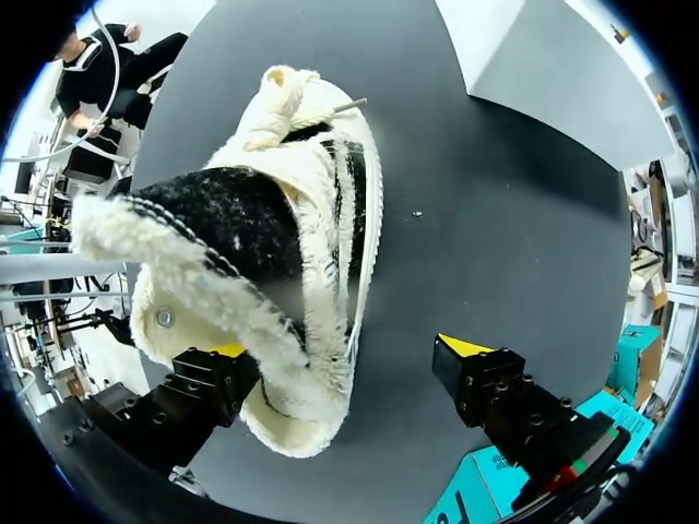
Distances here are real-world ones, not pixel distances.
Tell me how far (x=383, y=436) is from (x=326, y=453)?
0.203 feet

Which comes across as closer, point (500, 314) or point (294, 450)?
point (294, 450)

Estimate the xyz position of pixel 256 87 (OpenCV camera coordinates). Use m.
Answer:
(-0.089, -0.161, 0.158)

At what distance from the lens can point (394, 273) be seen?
156 millimetres

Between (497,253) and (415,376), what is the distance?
113 millimetres

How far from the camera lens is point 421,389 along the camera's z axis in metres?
0.156

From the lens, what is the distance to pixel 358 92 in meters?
0.153

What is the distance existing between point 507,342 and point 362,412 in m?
0.135

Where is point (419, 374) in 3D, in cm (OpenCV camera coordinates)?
(5.3, 8.9, 15.6)

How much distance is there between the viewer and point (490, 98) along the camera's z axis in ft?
0.469

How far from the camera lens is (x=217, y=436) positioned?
171mm

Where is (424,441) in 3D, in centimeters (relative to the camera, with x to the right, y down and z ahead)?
(6.9, 17.1, 15.7)

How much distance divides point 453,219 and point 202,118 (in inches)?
9.78

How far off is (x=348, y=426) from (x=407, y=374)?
72mm

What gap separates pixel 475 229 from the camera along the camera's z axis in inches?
5.97

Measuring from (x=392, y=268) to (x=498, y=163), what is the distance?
0.412 ft

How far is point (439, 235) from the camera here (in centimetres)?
15.3

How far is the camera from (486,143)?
5.85 inches

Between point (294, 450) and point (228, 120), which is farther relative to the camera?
point (228, 120)

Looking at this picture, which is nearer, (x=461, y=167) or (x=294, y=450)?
(x=294, y=450)

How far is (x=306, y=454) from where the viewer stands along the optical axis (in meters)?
0.110
